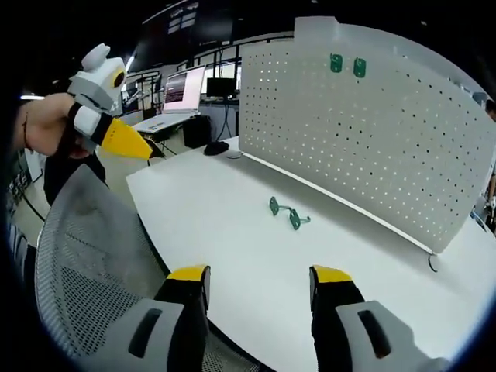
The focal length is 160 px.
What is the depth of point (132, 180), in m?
0.400
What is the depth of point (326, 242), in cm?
27.1
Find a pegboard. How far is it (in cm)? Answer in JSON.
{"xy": [393, 139], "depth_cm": 22.9}
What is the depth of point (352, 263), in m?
0.229
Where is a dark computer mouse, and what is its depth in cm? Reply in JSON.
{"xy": [214, 147], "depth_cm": 57.1}
